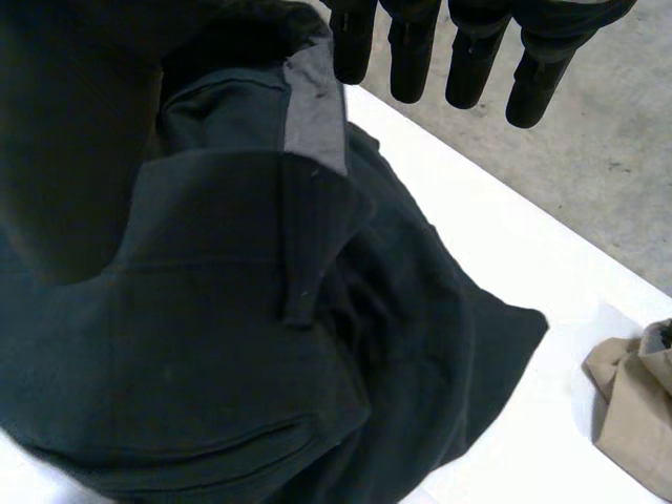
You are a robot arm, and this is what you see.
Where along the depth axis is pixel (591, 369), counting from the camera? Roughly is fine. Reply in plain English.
35 centimetres.
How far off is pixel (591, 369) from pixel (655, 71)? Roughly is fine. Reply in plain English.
Straight line: 42 centimetres.
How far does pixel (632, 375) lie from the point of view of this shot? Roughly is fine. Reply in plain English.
Estimated at 33 centimetres.
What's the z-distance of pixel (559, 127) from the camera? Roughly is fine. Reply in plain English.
About 60 centimetres from the camera.
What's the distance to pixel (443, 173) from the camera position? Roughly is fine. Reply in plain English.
It's about 59 centimetres away.
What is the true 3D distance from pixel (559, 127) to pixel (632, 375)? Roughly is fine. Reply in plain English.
It's about 39 centimetres.
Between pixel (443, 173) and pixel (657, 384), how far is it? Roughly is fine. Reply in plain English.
That's roughly 35 centimetres.
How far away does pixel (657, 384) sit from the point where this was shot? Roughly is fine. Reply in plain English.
33 centimetres or so.
